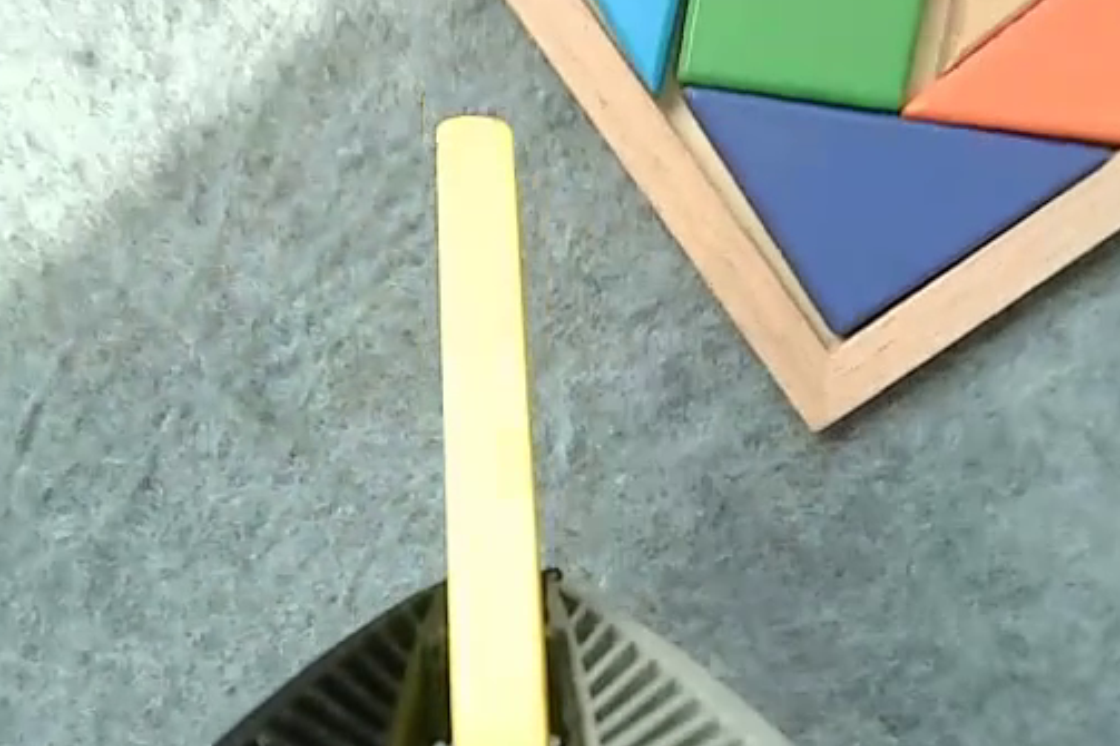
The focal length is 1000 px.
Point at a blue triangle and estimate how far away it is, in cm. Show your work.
Pixel: (871, 201)
Opposite edges: (870, 319), (899, 116)
Size in the image = √((899 − 870)² + (319 − 116)²) = 205 px
True size ≈ 3.2 cm
Distance = focal length × true size / size in the image = 1000 × 3.2 / 205 = 15.6 cm
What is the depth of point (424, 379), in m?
0.190
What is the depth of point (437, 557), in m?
0.199
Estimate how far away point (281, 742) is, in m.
0.096
